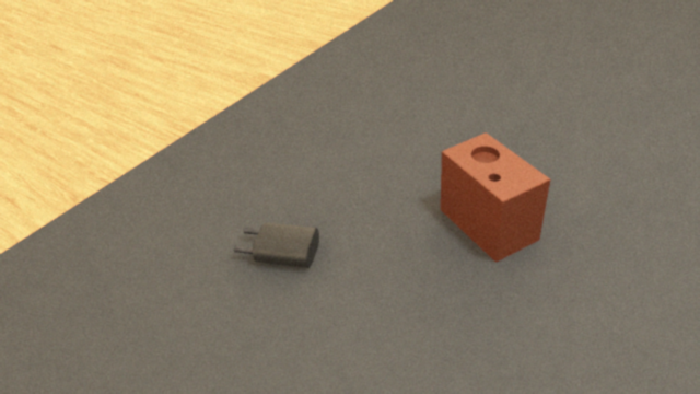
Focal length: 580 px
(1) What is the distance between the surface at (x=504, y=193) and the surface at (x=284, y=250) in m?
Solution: 0.151
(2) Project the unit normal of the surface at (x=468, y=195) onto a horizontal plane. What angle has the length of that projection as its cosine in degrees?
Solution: 0
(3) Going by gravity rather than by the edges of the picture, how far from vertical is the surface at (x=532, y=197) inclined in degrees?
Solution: 0
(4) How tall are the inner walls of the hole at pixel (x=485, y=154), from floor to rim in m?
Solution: 0.005
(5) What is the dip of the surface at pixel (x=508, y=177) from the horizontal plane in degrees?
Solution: 0
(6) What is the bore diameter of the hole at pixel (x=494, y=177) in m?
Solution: 0.008
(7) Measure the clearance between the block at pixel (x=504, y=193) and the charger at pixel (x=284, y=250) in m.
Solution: 0.094
